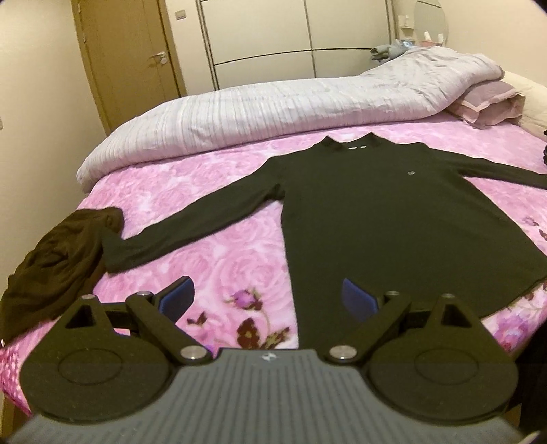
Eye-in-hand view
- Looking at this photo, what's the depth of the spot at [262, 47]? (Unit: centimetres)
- The spot at [262, 47] lies at roughly 178.1 centimetres from the camera.
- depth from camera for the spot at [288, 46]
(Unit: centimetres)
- The distance between the lens and the spot at [288, 46] is 179.5 centimetres.
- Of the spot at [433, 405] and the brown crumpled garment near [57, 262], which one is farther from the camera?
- Given the brown crumpled garment near [57, 262] and the spot at [433, 405], the farther one from the lens is the brown crumpled garment near [57, 262].
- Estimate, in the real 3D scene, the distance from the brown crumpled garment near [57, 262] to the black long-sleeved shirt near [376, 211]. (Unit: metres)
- A straight line from the brown crumpled garment near [57, 262] to the black long-sleeved shirt near [376, 211] would be 0.644 metres long.
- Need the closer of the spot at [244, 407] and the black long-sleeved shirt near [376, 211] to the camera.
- Between the spot at [244, 407] and the black long-sleeved shirt near [376, 211], the one that comes first in depth is the spot at [244, 407].
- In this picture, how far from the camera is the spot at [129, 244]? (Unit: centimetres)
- From the viewpoint of this photo, the spot at [129, 244] is 45.0 centimetres away.
